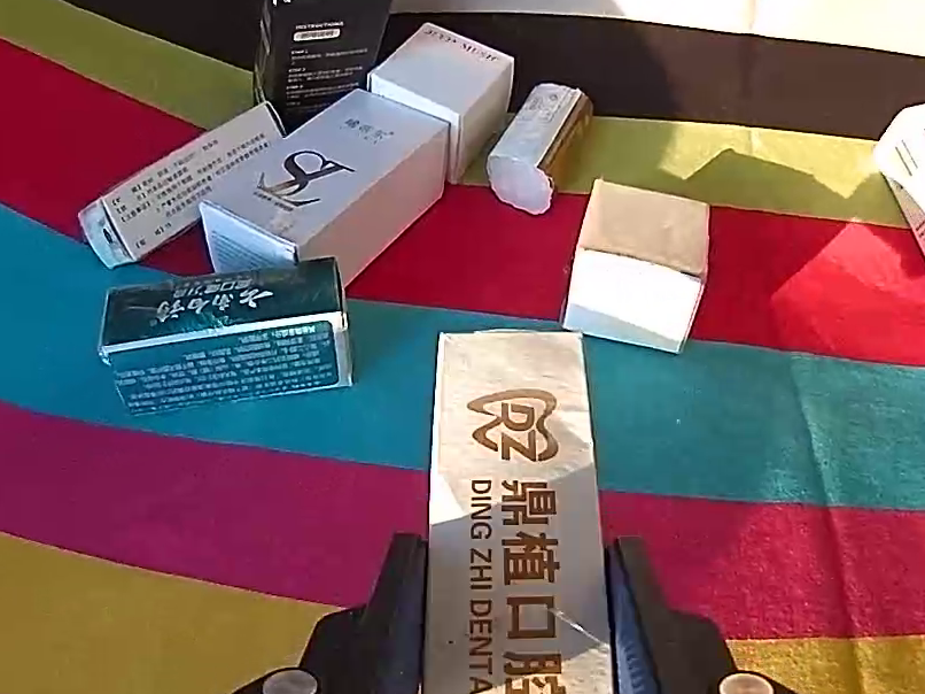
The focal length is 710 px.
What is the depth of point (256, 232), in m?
0.19
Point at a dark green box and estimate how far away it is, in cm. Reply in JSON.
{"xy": [223, 339], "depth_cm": 17.5}
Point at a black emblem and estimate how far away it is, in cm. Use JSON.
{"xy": [305, 177], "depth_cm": 21.0}
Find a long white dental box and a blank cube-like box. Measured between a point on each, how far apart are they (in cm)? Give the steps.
Long white dental box: pixel (515, 517), depth: about 11.7 cm
Blank cube-like box: pixel (638, 276), depth: about 20.7 cm
Gap in the image plane: about 6.4 cm
Depth gap = 20.7 - 11.7 = 9.0 cm
Distance = sqrt(gap in the image plane^2 + depth gap^2) = sqrt(6.4^2 + 9.0^2) = 11.0 cm
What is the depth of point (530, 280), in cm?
23.8
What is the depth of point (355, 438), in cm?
19.2
